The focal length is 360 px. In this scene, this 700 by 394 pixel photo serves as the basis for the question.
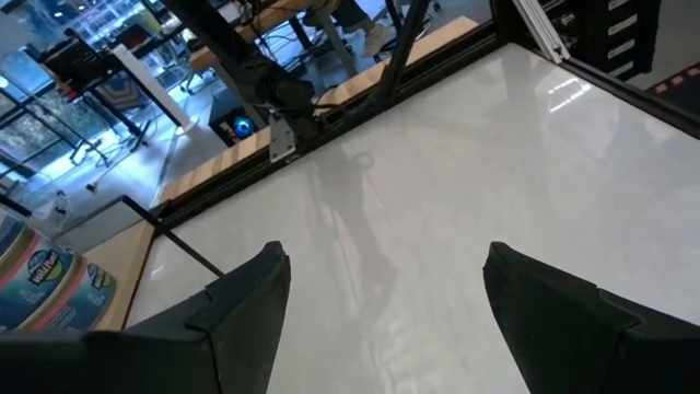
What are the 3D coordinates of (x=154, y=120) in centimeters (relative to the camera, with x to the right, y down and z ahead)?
(-233.2, -94.0, 412.5)

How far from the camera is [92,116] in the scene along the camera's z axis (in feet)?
12.452

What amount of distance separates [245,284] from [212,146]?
3.076 m

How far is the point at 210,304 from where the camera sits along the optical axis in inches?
2.67

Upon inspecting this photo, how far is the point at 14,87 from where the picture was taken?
348.4 centimetres

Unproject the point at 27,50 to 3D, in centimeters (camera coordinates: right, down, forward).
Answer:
(-311.7, -143.7, 336.2)

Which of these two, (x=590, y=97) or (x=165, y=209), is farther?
(x=165, y=209)

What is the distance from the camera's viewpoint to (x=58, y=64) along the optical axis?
3.058 meters

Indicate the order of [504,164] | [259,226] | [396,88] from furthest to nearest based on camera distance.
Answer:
1. [396,88]
2. [259,226]
3. [504,164]

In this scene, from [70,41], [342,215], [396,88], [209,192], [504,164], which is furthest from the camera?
[70,41]

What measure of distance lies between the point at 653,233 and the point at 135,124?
14.881 feet

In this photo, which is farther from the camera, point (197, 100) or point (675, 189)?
point (197, 100)

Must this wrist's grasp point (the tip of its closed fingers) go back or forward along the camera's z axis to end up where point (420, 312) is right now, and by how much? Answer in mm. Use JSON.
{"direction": "forward", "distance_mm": 224}

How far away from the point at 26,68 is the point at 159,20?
147.9 centimetres

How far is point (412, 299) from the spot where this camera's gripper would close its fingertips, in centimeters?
25.3

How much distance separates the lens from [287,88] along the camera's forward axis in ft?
1.762

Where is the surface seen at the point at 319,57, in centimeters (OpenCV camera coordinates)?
(-27.6, -117.9, 290.3)

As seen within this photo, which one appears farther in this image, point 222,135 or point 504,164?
point 222,135

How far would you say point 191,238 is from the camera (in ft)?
1.985

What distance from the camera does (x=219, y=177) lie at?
67.5 centimetres

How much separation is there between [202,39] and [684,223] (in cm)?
55.9

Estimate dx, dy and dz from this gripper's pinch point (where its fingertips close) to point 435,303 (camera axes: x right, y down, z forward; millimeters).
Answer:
(67, 77, 223)

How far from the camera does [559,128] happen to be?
15.86 inches

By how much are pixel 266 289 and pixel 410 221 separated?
34.0 cm

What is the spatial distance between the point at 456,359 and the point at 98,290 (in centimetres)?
30.6

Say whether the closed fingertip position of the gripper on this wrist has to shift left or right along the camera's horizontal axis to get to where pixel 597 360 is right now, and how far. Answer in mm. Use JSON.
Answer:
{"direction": "right", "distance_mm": 33}

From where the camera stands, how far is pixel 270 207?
0.561 m
